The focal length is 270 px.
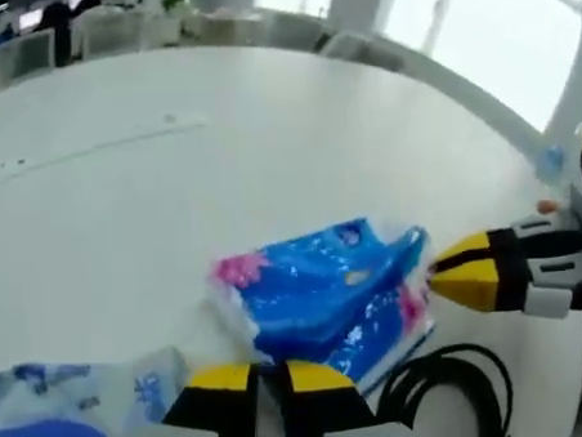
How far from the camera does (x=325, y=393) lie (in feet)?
0.243

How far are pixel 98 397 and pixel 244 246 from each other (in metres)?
0.134

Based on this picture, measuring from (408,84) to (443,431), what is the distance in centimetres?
130.5

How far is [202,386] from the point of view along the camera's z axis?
0.249ft

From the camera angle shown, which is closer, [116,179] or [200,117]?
[116,179]

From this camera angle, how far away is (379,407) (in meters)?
0.121

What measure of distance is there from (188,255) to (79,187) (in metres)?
0.134

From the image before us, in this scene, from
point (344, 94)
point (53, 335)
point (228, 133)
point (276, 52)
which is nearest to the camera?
point (53, 335)

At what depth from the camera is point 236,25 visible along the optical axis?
235.2cm

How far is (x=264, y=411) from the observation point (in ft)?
0.365

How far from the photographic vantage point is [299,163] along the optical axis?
0.283m

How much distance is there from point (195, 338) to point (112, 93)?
433 millimetres

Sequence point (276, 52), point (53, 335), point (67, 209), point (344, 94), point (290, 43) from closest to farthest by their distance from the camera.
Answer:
1. point (53, 335)
2. point (67, 209)
3. point (344, 94)
4. point (276, 52)
5. point (290, 43)

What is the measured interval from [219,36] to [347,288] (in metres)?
3.209

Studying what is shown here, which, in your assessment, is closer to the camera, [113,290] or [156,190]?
[113,290]

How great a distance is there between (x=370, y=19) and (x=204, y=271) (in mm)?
2829

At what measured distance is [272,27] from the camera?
1771mm

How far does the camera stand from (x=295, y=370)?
93 millimetres

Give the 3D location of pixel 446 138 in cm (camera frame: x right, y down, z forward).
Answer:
(36.4, -19.2, 54.7)

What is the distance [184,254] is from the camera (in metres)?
0.169

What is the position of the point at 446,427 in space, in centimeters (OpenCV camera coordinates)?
(10.6, 12.9, 11.6)

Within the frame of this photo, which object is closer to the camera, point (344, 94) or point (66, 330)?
point (66, 330)

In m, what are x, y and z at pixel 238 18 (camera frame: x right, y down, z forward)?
(-0.491, -2.157, 2.319)
